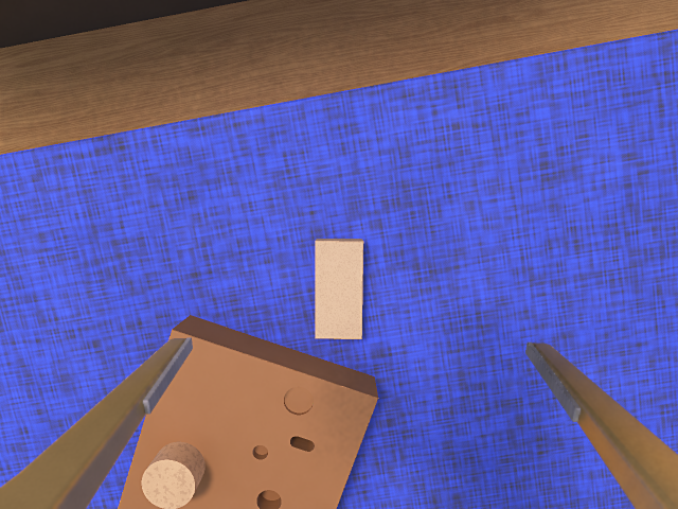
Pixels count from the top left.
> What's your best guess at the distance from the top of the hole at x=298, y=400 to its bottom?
0.3 cm
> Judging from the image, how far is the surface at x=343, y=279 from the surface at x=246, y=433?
14.6 cm
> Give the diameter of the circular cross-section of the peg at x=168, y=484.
4.1 cm
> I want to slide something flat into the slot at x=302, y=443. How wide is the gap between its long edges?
1.0 cm
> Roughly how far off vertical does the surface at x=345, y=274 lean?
90 deg
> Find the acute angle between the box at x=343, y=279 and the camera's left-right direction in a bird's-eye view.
89 deg
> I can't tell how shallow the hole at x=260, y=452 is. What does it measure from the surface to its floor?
0.7 cm
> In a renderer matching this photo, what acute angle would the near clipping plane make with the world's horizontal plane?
8 deg
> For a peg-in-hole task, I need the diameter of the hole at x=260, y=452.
1.3 cm
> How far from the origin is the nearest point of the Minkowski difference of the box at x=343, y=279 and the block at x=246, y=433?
2.2 cm
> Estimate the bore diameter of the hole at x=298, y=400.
2.4 cm
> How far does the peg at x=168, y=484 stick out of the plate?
2.4 cm
